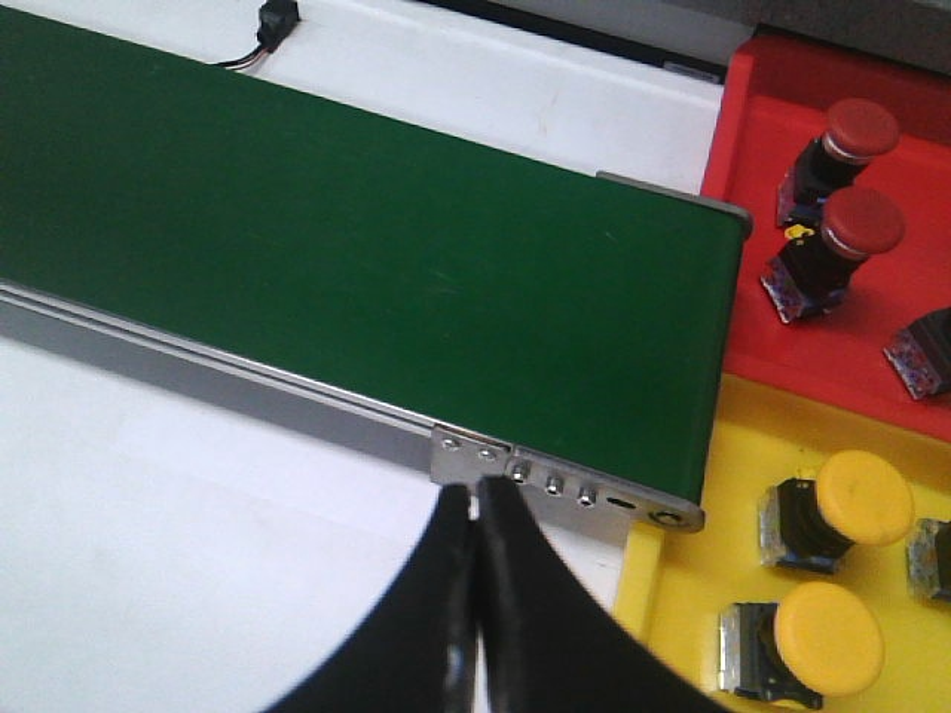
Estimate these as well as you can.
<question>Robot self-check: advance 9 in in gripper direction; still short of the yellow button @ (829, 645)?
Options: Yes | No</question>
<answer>No</answer>
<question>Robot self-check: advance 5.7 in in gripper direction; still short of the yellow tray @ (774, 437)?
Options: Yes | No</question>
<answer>Yes</answer>
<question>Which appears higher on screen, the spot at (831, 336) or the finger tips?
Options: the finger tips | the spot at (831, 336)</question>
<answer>the spot at (831, 336)</answer>
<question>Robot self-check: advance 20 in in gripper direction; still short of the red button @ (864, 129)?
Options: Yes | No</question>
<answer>No</answer>
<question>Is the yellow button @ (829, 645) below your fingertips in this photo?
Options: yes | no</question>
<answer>yes</answer>
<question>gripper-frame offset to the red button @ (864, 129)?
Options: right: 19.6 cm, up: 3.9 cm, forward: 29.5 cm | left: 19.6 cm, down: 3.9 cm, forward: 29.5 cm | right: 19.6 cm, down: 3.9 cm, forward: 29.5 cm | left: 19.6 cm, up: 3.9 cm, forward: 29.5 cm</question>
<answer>right: 19.6 cm, up: 3.9 cm, forward: 29.5 cm</answer>
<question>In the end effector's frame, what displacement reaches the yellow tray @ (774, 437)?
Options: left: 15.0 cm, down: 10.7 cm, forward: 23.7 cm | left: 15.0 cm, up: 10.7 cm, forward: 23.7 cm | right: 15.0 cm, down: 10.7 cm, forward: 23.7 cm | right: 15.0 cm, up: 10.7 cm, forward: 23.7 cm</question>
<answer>right: 15.0 cm, down: 10.7 cm, forward: 23.7 cm</answer>
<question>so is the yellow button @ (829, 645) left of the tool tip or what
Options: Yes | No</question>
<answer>No</answer>
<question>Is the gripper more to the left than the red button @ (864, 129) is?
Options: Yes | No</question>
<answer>Yes</answer>
